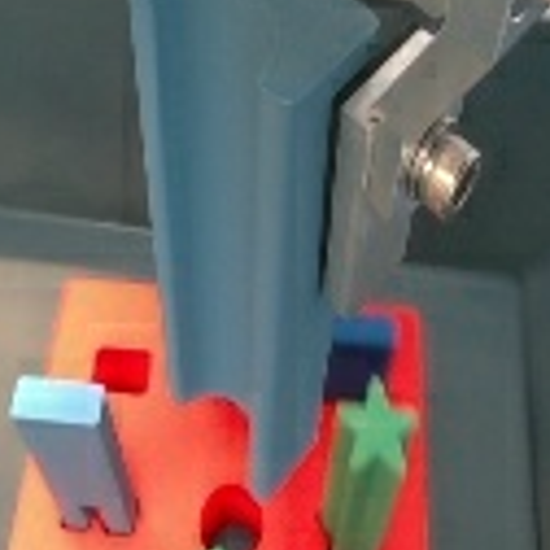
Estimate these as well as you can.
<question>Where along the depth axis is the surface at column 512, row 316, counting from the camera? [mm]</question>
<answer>About 498 millimeters from the camera.</answer>
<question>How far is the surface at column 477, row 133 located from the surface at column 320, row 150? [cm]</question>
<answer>Estimated: 36.2 centimeters.</answer>
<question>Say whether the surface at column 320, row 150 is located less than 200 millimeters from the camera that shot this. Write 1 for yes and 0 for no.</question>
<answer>1</answer>
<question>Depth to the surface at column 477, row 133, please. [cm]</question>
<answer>Close to 45.3 centimeters.</answer>
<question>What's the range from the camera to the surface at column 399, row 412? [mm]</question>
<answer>I'd estimate 295 millimeters.</answer>
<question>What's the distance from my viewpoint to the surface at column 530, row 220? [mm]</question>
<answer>Looks like 482 millimeters.</answer>
